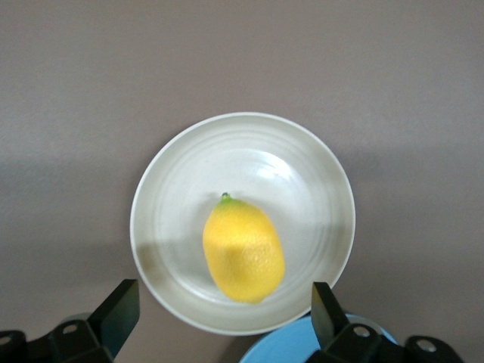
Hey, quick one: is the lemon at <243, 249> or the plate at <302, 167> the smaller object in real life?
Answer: The lemon.
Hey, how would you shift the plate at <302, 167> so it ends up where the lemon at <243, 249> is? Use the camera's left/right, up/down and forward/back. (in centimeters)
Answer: Left by 5.2 centimetres; down by 6.3 centimetres; back by 4.8 centimetres.
